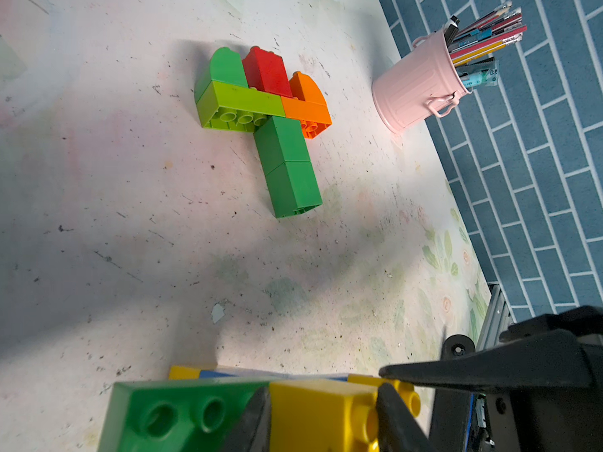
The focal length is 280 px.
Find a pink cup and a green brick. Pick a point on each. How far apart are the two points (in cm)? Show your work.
Pink cup: at (420, 88), depth ≈ 40.2 cm
Green brick: at (292, 183), depth ≈ 23.9 cm
Difference in the image plane ≈ 22.6 cm
Depth difference = 40.2 − 23.9 = 16.3 cm
Total distance = √(difference in the image plane² + depth difference²) = √(22.6² + 16.3²) = 27.9 cm
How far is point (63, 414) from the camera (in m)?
0.141
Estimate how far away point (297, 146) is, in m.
0.253
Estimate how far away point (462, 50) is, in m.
0.396
